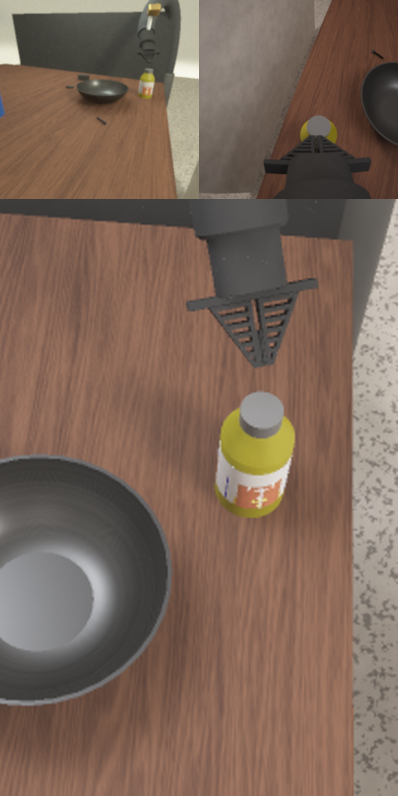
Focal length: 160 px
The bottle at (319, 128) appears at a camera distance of 199mm.
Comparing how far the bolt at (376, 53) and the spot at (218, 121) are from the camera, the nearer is the bolt at (376, 53).
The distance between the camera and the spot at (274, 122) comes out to 1098mm.
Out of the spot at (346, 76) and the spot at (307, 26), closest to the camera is the spot at (346, 76).
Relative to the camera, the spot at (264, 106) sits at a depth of 887mm.
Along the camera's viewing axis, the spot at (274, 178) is 272mm out.
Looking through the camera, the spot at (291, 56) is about 1108mm away.
